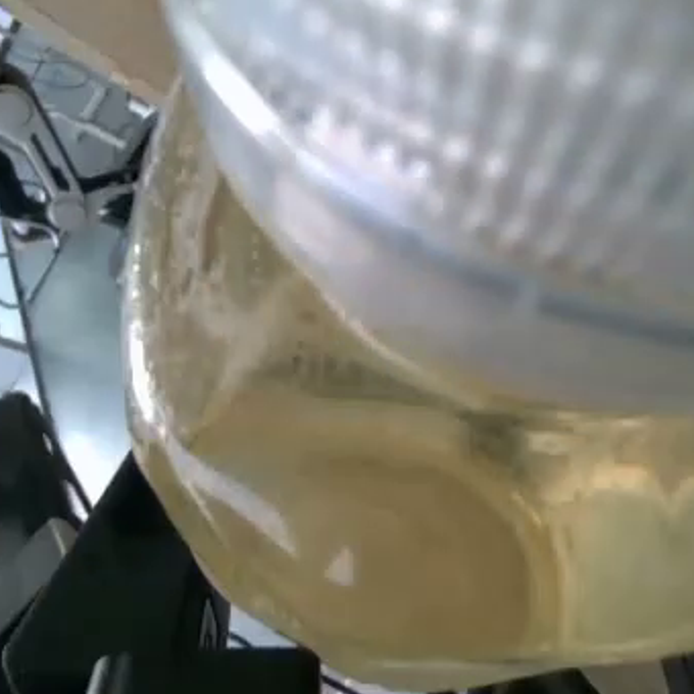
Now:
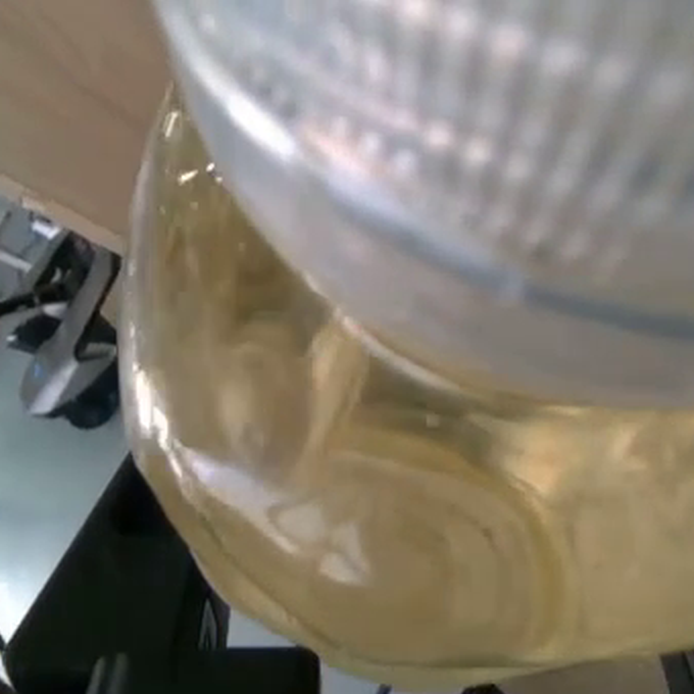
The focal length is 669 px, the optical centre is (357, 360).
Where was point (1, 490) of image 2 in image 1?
[87, 353]
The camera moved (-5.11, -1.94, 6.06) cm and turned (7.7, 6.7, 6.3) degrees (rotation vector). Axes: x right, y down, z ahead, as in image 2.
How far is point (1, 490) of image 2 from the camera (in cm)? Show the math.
Same point in image 1: (87, 353)
Lens distortion: small
Corrected for the turn = (87, 353) rotated by (-7.7, -6.7, -6.3) degrees = (-6, 482)
Parallax in y = 482 - 490 = -8 px, too small to triangulate
Depth: about 226.4 cm
